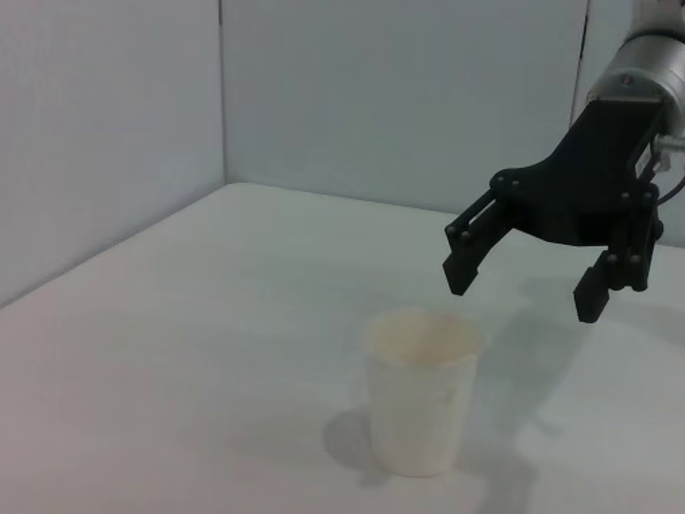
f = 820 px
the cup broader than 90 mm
no
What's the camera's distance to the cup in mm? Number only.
457
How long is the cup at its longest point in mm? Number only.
100
